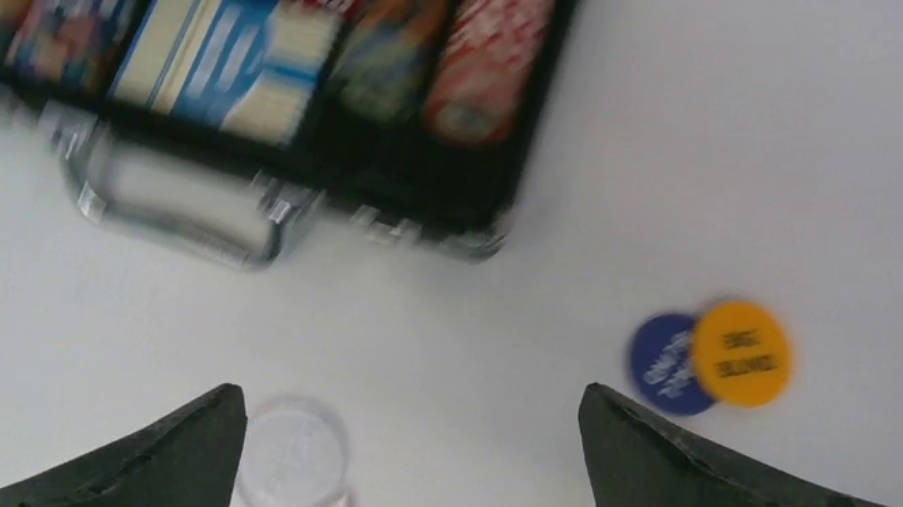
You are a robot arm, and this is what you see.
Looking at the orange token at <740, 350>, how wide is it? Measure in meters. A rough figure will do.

0.05

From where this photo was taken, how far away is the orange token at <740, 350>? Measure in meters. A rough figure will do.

0.27

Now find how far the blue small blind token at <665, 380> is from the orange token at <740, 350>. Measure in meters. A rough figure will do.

0.04

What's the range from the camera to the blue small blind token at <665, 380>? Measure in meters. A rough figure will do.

0.27

